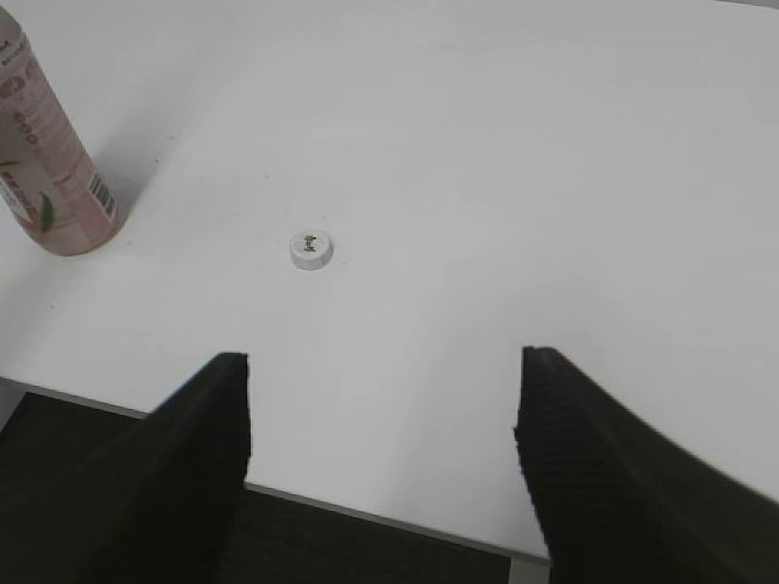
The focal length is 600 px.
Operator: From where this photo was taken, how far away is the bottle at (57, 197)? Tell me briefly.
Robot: Somewhere near 38.3 centimetres.
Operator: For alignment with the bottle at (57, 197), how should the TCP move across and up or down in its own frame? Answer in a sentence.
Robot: To line the gripper up with the bottle at (57, 197) in its own frame, it should move 20.4 centimetres left and 4.3 centimetres down.
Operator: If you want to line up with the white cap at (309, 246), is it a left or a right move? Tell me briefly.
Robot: left
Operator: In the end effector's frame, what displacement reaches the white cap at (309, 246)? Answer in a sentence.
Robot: The hand-frame displacement from the fingertips to the white cap at (309, 246) is 4.9 centimetres left, 8.6 centimetres down and 29.3 centimetres forward.
